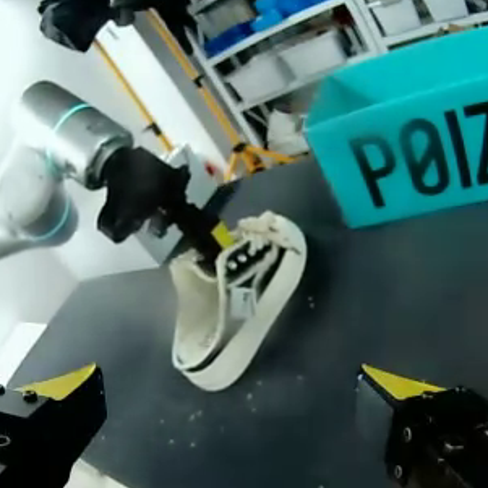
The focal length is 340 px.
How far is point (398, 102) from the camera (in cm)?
30.8
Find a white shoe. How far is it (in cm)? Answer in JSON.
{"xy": [227, 310], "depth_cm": 36.2}
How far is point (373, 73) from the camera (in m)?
0.526
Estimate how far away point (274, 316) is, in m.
0.396
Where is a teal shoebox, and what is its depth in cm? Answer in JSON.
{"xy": [487, 112], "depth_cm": 26.7}
